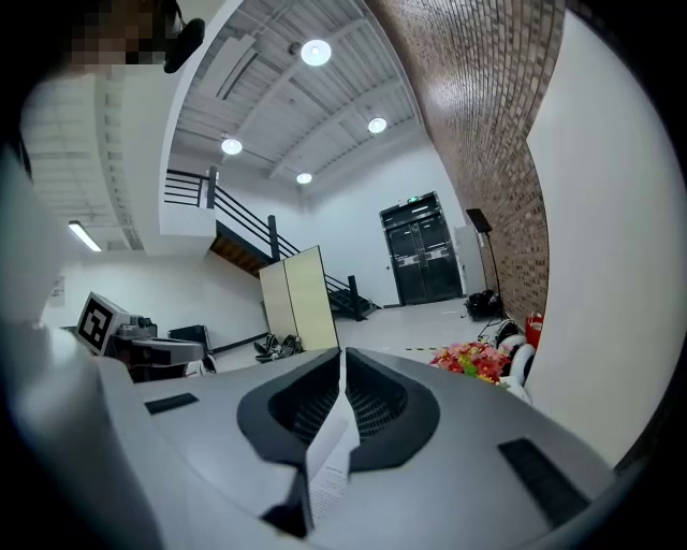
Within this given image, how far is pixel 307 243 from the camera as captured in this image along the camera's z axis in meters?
6.34

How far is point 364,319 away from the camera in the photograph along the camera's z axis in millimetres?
4502

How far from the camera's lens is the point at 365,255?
18.625 feet

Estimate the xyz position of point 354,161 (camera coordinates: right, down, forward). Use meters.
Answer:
(0.404, -4.133, 5.391)

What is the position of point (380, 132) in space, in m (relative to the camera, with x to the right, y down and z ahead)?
(1.320, -5.025, 4.715)

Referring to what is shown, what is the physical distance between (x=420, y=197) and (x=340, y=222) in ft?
9.82

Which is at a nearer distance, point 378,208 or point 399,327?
point 399,327

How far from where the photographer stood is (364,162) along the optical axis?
5389 millimetres

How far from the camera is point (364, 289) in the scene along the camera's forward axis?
576.0 centimetres

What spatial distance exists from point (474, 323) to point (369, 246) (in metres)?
4.00

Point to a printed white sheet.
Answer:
(329, 452)

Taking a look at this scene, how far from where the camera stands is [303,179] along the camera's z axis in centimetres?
512.8

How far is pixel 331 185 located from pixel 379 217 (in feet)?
8.66

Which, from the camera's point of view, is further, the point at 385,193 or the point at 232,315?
the point at 385,193

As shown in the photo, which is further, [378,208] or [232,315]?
[378,208]

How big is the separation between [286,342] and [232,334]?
2.04 metres

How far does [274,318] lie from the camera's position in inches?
127.94

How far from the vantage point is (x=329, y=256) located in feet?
21.12
